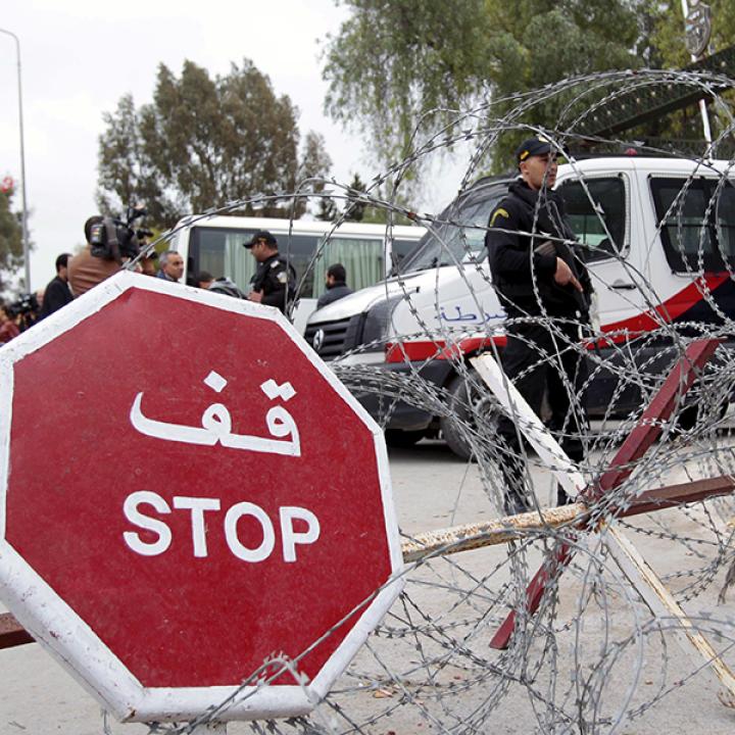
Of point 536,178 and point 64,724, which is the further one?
point 536,178

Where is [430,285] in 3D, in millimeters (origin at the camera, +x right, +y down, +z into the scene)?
(444, -582, 7723)

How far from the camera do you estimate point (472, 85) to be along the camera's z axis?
20578 mm

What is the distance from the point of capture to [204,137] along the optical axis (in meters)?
40.3

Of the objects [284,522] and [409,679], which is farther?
[409,679]

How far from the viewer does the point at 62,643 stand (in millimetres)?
1482

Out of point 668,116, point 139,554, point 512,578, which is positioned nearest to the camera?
point 139,554

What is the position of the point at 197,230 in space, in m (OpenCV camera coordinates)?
(-2.10, -1.69, 13.46)

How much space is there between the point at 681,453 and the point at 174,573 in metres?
1.66

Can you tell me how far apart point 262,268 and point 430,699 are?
5.97 m

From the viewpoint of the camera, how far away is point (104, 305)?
177cm

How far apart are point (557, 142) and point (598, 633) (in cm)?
176

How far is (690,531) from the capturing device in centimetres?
525

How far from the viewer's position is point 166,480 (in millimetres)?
1660

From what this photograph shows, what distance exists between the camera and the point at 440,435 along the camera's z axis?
9.73m

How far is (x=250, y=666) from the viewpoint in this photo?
5.40 feet

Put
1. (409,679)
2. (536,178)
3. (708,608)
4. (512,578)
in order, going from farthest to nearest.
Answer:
(536,178) > (708,608) > (409,679) > (512,578)

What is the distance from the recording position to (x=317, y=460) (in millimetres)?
1862

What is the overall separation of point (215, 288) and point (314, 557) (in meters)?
7.12

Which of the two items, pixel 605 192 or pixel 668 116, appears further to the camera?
pixel 668 116

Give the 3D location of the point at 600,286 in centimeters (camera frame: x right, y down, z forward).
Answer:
(168, -59, 788)

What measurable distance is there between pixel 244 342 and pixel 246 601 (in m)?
0.46

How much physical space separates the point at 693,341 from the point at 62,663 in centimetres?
194
